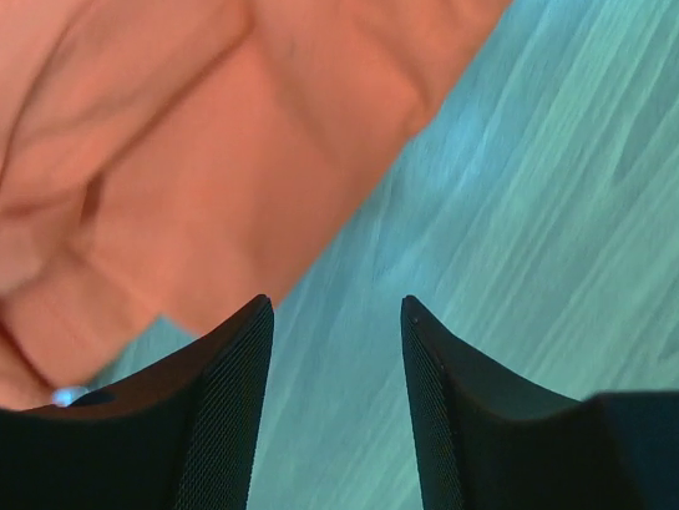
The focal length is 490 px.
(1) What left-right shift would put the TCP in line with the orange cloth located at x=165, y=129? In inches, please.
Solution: 2 left
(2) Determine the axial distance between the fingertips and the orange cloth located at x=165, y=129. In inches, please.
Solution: 2
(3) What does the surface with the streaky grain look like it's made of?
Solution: It looks like wood, or something with a wood-grain pattern.
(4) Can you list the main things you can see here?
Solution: An orange cloth, a blue-green wood-grain surface, two black gripper fingers
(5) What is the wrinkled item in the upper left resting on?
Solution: The orange cloth is lying on a bluish-green surface with a wood-like grain.
